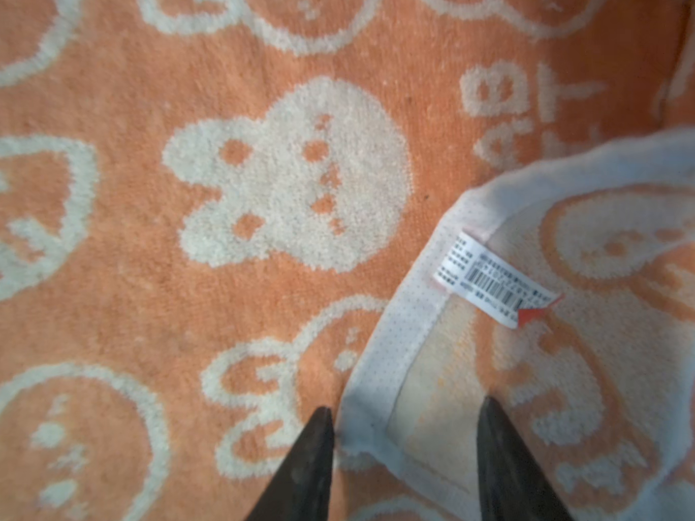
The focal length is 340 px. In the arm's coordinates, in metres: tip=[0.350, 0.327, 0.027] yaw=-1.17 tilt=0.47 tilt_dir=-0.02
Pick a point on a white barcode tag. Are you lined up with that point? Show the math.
White barcode tag: pixel (472, 272)
Going straight down, the gripper lands at: (379, 410)
Error right in the image ≈ 0.029 m
Error up in the image ≈ 0.040 m
Image right, in the arm's axes = (cos(yaw), sin(yaw)) = (cos(-1.17), sin(-1.17)) = (0.390, -0.921)
Image up, in the arm's axes = (-sin(yaw), cos(yaw)) = (0.921, 0.390)
Move = error right × image right + error up × image up = 0.029 × (0.390, -0.921) + 0.040 × (0.921, 0.390) = (0.048, -0.011) m
New position = tip + move = (0.350, 0.327) + (0.048, -0.011) = (0.398, 0.316) m
Length of the move = √(0.048² + (-0.011)²) = 0.049 m
Lined up (within 0.02 m)? 0.049 ≥ 0.02, so no
